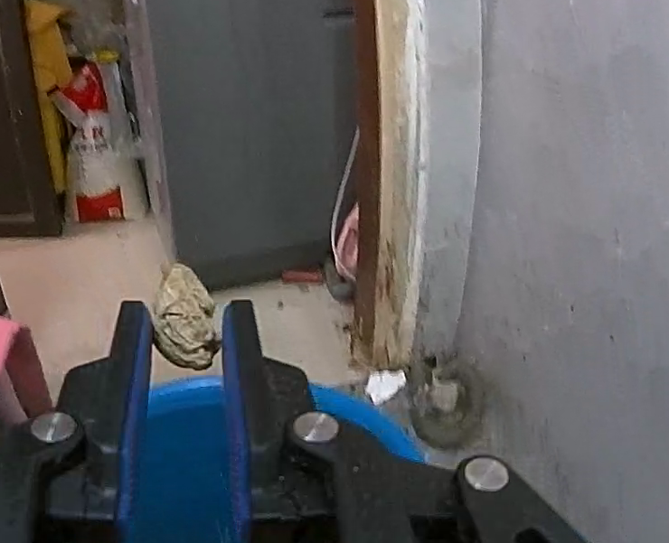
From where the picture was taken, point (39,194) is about 1409mm away.
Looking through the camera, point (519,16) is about 645mm away.
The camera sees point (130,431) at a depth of 76mm.
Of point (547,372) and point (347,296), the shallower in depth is point (547,372).
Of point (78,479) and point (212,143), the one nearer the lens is point (78,479).
